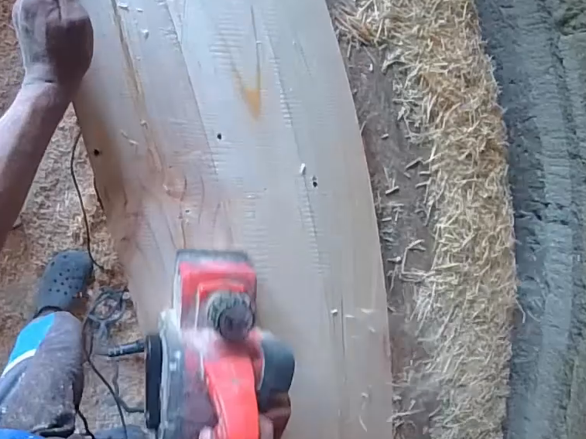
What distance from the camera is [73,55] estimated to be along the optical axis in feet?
1.190

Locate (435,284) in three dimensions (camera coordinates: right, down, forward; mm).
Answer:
(212, 84, 669)

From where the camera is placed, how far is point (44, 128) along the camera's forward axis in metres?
0.353

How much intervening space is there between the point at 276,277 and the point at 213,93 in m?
0.211

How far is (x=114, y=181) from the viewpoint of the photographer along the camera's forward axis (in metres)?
0.444

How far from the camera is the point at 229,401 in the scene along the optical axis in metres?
0.379

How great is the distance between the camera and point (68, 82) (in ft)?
1.212

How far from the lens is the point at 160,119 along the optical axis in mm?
458

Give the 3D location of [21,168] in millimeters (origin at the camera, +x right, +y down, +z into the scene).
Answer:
(-205, -47, 324)

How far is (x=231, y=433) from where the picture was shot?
0.364 metres

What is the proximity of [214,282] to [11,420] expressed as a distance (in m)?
0.336

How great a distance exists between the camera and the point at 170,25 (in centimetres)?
45.1

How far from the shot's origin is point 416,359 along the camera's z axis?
678mm

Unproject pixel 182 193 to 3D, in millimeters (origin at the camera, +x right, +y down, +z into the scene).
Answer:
(-111, -27, 474)
